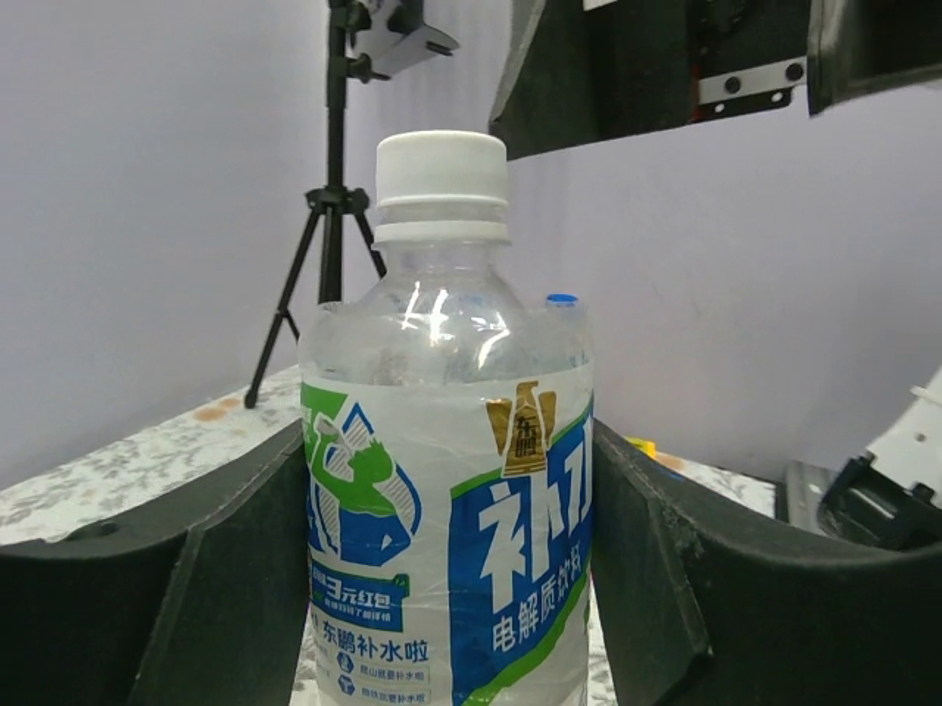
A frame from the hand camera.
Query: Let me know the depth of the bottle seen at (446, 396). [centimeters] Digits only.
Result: 10.3
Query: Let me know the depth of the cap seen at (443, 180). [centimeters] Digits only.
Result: 11.7
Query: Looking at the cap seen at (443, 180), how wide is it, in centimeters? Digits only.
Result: 2.8
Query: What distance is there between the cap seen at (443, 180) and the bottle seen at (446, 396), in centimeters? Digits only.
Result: 4.5
